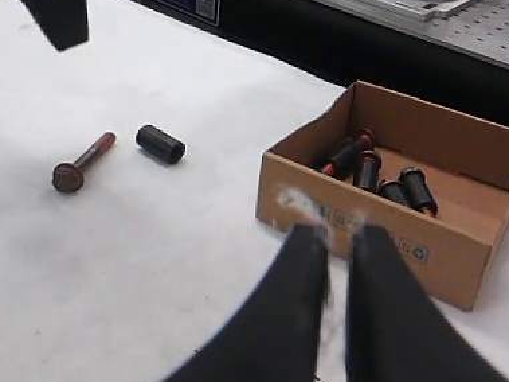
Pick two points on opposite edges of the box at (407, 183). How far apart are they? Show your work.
Physical span ≈ 16.2 cm
Opposite edges: (292, 133), (505, 226)
Apparent span = √((505 - 292)² + (226 - 133)²) = 232 px
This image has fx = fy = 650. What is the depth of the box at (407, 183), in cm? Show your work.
Depth = focal length × physical span / apparent span = 650 × 16.2 / 232 = 45.4 cm
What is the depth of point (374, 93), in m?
0.521
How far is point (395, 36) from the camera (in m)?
0.640
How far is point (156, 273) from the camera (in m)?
0.370
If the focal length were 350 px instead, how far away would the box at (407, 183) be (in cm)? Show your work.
Depth = focal length × physical span / apparent span = 350 × 16.2 / 232 = 24.4 cm
